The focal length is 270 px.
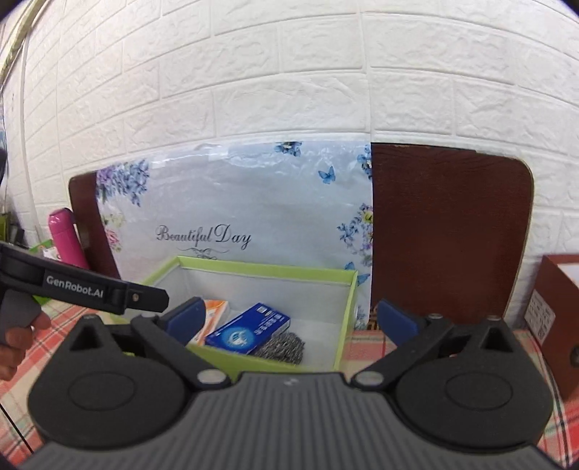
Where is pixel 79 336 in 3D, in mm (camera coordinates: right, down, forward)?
(-67, 32, 61)

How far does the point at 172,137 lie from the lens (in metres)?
0.357

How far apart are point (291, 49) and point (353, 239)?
243 millimetres

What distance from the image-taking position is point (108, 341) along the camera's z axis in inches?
2.44

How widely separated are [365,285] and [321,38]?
0.310m

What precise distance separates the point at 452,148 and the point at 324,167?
0.148m

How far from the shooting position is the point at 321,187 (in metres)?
0.299

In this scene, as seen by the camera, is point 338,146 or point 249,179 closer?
point 338,146

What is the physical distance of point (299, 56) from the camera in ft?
0.885

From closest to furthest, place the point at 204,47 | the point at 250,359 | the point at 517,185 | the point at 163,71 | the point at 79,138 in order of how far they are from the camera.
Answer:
the point at 250,359 → the point at 517,185 → the point at 204,47 → the point at 163,71 → the point at 79,138

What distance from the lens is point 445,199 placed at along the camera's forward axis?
26.3cm

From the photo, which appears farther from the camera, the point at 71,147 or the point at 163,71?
the point at 71,147

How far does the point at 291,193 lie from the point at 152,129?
25.6 centimetres

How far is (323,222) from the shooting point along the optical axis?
0.312 meters

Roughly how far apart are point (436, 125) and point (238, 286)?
1.105ft

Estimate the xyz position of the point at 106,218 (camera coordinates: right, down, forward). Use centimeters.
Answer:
(-35.1, -3.2, 42.5)

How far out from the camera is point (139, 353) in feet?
0.245

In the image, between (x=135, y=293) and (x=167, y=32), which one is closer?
(x=135, y=293)

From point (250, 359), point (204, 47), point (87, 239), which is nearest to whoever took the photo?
point (250, 359)

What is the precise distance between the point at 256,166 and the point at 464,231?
0.259 m

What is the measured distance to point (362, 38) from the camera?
24.1 centimetres

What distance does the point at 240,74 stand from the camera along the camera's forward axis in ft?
0.973

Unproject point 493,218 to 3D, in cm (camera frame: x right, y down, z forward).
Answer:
(23.7, -1.9, 25.0)
